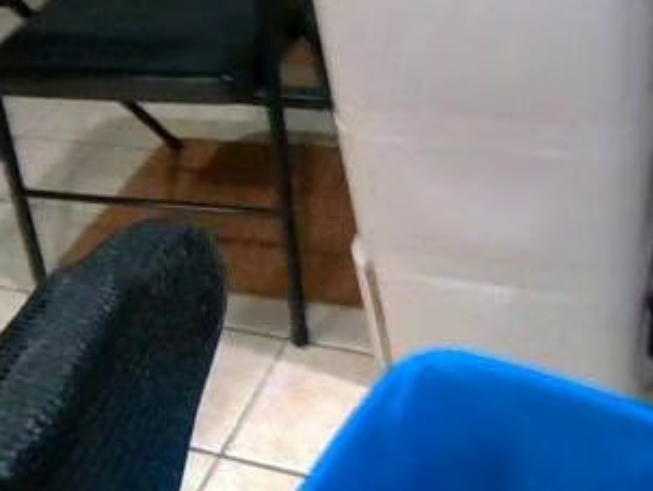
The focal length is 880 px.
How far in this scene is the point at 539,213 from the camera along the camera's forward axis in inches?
30.46

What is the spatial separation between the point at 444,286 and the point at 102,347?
0.820 meters

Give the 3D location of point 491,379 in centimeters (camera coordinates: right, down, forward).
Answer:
(12.0, 9.6, 63.3)

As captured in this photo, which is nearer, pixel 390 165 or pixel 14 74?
pixel 390 165

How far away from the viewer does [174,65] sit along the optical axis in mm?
961

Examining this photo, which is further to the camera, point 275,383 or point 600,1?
point 275,383

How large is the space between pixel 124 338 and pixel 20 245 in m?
1.365

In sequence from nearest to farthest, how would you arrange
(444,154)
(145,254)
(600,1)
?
(145,254), (600,1), (444,154)

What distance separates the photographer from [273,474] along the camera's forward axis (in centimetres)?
98.7

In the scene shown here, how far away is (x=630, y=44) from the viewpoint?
638 mm

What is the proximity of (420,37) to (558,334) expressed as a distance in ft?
1.104

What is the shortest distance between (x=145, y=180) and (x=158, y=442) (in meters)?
1.384

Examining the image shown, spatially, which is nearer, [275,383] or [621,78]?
[621,78]

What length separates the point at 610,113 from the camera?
680mm

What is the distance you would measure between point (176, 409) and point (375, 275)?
0.832m

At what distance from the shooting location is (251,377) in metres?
1.093

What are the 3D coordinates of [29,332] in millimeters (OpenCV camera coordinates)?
(-23, 7, 74)

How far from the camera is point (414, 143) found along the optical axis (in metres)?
0.780

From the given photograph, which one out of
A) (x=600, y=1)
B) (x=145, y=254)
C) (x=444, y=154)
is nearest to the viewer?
(x=145, y=254)

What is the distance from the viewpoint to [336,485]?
0.601m

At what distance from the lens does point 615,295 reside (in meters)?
0.805

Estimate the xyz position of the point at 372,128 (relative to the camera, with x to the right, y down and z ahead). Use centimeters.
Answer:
(4.3, -10.5, 79.0)

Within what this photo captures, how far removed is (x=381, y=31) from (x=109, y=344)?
2.204ft
